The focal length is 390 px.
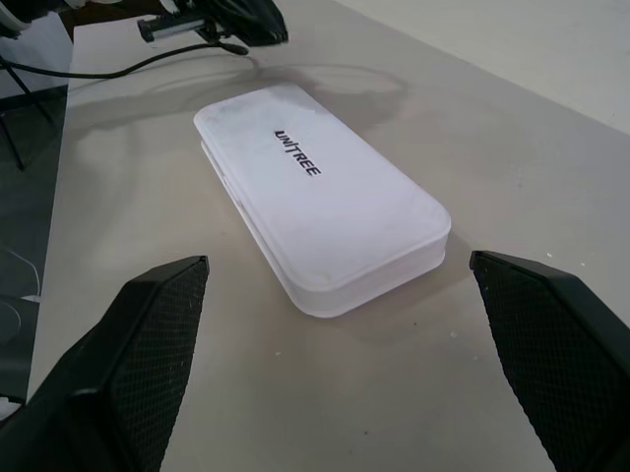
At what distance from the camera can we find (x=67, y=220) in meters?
0.272

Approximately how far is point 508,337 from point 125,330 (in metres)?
0.076

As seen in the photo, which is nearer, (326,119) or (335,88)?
(326,119)

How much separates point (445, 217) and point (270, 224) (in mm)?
84

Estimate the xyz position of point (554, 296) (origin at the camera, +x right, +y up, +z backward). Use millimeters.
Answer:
(44, -11, -69)

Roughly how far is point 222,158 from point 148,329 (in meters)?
0.191

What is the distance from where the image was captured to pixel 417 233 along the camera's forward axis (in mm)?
176

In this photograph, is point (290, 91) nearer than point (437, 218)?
No

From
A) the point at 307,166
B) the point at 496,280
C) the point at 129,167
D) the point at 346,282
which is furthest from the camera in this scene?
the point at 129,167

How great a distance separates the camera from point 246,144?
0.250m

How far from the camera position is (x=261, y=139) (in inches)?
9.93

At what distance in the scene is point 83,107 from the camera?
0.399 metres

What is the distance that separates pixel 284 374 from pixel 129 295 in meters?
0.110

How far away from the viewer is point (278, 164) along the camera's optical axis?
229 mm

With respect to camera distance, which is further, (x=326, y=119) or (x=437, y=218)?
(x=326, y=119)

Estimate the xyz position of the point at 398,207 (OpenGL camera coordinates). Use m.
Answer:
(0.043, 0.013, -0.189)

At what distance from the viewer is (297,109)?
0.277 m

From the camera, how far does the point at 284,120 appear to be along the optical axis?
26.6 cm

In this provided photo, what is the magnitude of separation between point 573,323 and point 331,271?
109mm

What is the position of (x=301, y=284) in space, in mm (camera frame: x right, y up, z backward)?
(-4, -21, -168)

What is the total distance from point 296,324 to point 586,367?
0.456ft

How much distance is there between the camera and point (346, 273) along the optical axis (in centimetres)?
16.4

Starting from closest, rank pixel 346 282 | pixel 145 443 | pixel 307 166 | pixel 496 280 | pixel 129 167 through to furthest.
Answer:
1. pixel 145 443
2. pixel 496 280
3. pixel 346 282
4. pixel 307 166
5. pixel 129 167
